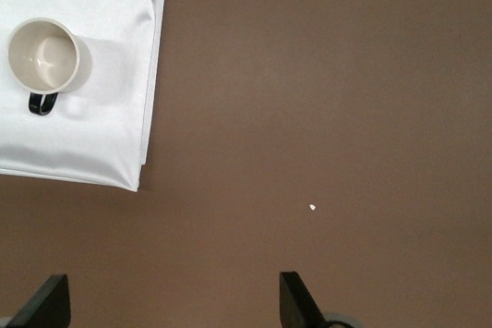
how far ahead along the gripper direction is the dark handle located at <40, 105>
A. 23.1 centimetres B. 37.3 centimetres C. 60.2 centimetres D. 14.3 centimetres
B
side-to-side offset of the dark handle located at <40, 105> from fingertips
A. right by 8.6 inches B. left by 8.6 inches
B
